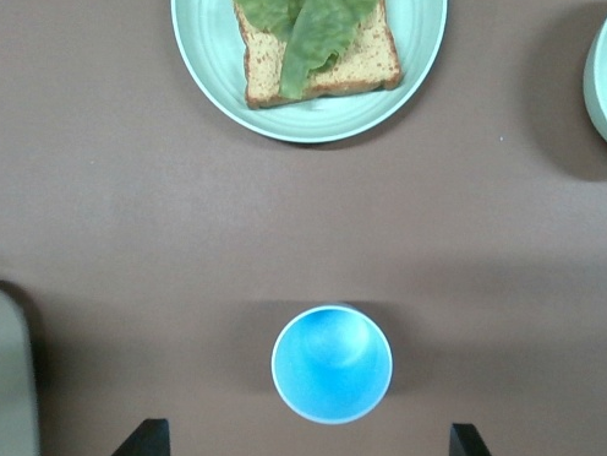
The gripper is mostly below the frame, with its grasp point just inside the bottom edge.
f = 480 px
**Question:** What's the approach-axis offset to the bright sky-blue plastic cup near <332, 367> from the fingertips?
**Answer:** About 21.8 cm.

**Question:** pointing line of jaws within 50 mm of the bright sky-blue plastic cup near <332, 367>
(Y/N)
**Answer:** Y.

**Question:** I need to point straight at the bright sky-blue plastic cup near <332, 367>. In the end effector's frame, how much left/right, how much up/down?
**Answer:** 0.3 cm right and 3.6 cm down.

